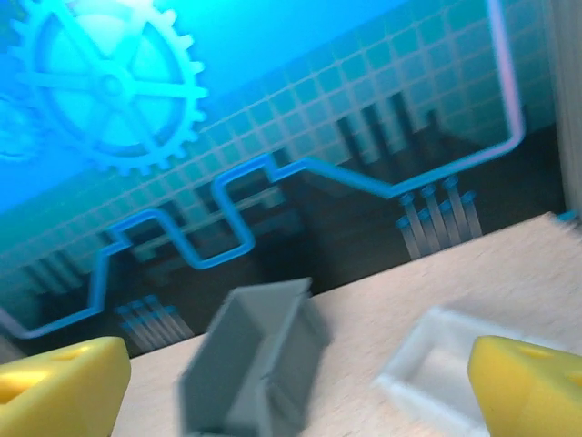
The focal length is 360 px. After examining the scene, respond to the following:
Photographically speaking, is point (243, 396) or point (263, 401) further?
point (243, 396)

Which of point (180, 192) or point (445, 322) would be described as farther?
point (180, 192)

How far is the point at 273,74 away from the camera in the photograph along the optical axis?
1.691 feet

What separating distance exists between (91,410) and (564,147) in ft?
2.183

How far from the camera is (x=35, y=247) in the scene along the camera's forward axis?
26.86 inches

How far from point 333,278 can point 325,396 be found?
0.229 meters

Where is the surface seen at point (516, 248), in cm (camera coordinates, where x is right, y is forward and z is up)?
(36.0, 56.8, -4.3)

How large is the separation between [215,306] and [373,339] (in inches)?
13.13

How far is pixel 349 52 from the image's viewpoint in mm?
496

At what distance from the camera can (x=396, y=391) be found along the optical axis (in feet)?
1.311

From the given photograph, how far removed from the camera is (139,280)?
706 mm

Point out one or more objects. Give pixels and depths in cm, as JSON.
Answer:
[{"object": "grey container", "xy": [255, 364], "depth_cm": 60.5}, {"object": "white container", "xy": [436, 369], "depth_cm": 46.0}]

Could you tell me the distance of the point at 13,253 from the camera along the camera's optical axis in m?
0.693

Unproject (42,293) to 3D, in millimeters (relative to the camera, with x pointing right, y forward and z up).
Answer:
(-524, 738, -150)

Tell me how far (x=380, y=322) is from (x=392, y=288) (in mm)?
77

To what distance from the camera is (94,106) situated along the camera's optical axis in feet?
1.797

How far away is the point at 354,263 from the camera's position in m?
0.662

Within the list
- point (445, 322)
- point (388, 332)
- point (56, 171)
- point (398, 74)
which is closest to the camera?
point (445, 322)
